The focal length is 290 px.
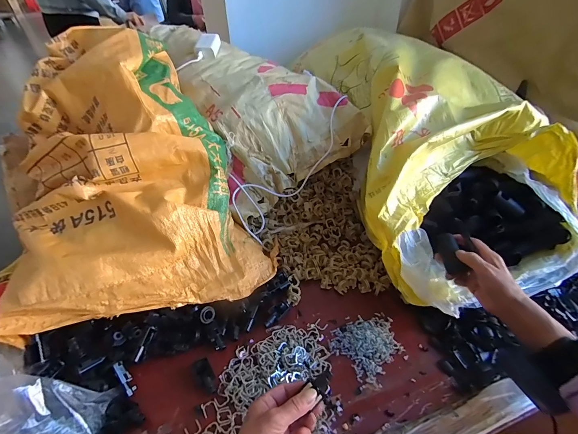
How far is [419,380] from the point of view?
16.83 inches

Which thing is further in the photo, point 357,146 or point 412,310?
point 357,146

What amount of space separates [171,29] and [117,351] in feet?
2.83

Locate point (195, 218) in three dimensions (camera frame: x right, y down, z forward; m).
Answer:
(-0.159, 0.003, 0.499)

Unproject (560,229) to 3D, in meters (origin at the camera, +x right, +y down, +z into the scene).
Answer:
(0.503, 0.024, 0.529)

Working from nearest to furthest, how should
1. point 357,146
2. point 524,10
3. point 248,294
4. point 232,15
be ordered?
point 248,294 → point 357,146 → point 524,10 → point 232,15

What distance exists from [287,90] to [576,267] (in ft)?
2.15

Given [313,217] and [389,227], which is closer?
[389,227]

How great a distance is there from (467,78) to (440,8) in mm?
417

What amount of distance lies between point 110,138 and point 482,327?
68.6 cm

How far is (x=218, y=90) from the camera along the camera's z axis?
697 millimetres

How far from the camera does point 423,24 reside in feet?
3.26

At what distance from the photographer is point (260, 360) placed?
0.45 m

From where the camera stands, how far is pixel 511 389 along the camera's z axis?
1.307 feet

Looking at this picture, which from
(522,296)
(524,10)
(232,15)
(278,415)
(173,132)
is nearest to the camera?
(278,415)

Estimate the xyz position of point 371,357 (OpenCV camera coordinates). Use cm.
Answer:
(13.0, 22.2, 44.9)

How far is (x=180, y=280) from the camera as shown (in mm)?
473

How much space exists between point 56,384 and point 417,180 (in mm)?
625

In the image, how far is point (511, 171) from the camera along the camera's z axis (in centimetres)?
58.5

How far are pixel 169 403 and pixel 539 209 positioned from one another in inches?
28.06

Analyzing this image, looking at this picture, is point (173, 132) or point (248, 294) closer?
point (248, 294)

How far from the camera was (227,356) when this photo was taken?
0.46 metres

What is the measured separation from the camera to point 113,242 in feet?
1.55
